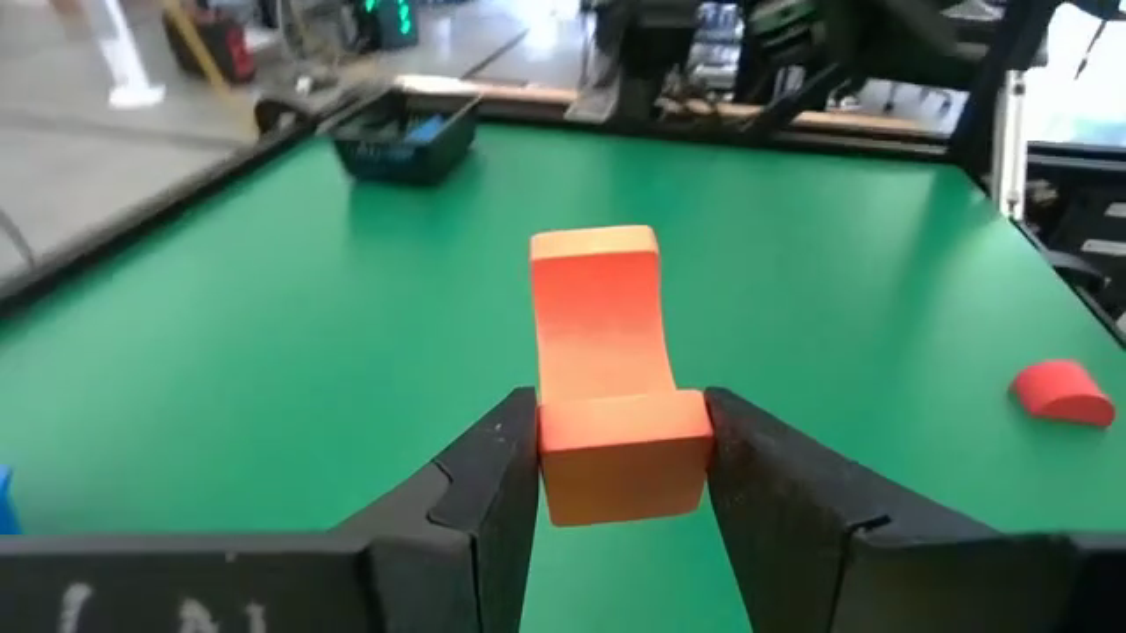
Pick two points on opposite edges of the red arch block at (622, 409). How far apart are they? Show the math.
Physical size ≈ 6.2 cm
Endpoints: (608, 228), (632, 519)
Size in pixels = √((632 - 608)² + (519 - 228)²) = 292 px
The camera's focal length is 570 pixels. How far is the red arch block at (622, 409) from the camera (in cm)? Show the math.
Depth = focal length × physical size / size in pixels = 570 × 6.2 / 292 = 12.1 cm
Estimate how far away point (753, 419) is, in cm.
8.8
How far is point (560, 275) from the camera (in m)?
0.124
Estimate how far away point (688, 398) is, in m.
0.098
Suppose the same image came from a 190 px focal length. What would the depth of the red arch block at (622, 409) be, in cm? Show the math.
Depth = focal length × physical size / size in pixels = 190 × 6.2 / 292 = 4.0 cm
